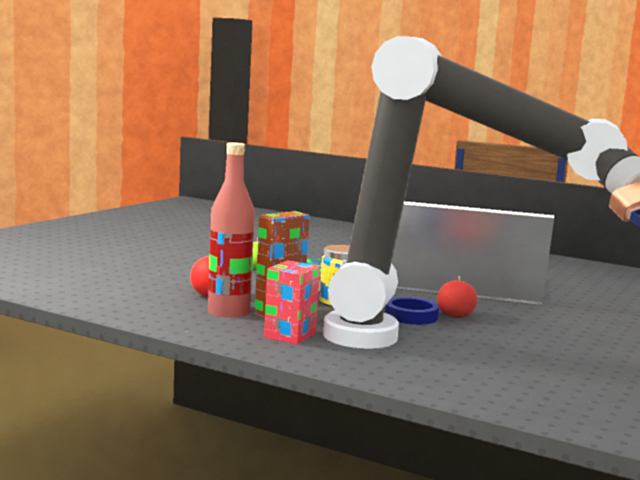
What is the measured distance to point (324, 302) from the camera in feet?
5.572

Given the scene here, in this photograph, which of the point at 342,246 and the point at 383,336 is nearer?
the point at 383,336

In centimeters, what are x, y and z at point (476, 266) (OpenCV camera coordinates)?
(30.7, 5.2, 177.9)

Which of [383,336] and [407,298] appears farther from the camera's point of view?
[407,298]

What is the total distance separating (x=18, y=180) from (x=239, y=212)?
3.251 metres

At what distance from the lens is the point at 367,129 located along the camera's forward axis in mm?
5235

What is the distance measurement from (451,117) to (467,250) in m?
3.796

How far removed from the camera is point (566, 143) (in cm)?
146.6

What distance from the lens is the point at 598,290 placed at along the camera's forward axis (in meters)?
1.946

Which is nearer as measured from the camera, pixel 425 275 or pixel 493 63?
pixel 425 275

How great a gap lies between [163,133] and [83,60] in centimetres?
54.5

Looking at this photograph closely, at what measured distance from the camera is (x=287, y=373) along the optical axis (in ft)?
4.429

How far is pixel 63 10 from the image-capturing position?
14.503 feet

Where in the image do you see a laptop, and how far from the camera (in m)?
(473, 251), 1.760 m

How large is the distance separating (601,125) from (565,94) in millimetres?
4499

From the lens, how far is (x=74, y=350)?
3409mm

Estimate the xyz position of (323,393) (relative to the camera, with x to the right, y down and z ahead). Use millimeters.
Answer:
(5, 224, 1325)

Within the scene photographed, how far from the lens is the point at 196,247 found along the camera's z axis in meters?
2.122
